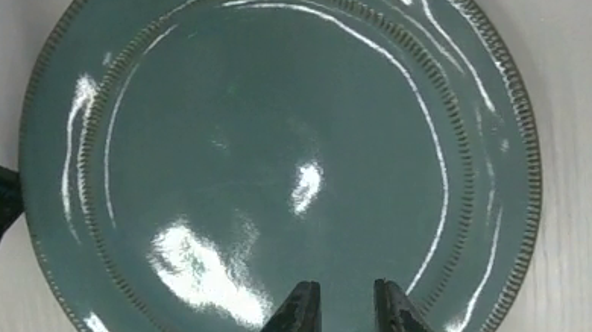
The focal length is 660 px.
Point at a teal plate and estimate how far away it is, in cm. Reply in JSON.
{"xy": [277, 129], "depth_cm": 27.5}
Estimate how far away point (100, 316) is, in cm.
30.2
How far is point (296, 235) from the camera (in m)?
0.284
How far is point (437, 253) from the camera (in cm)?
27.8
